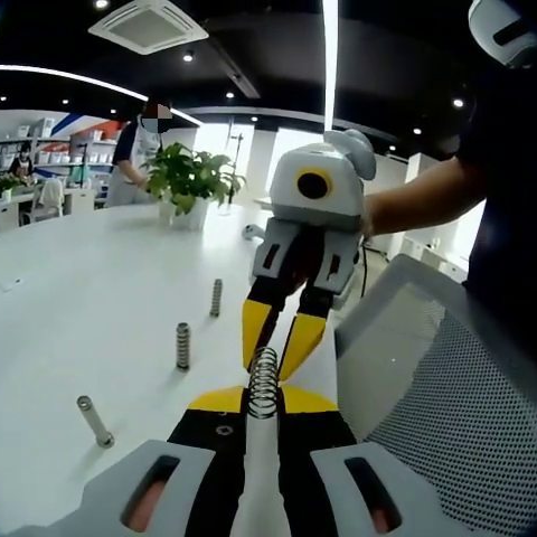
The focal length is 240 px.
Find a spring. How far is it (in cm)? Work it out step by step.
Location: (263, 384)
Opposite edges: (248, 383), (278, 383)
Apparent span = 278 - 248 = 30 px
True span ~ 1.5 cm
Depth = focal length * true span / apparent span = 240 * 1.5 / 30 = 12.0 cm
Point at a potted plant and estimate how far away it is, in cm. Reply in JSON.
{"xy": [188, 180], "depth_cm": 75.4}
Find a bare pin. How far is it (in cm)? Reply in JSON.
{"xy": [91, 420], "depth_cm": 11.1}
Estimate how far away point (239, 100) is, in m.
4.158
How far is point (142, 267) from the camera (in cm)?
46.1
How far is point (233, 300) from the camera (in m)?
0.411
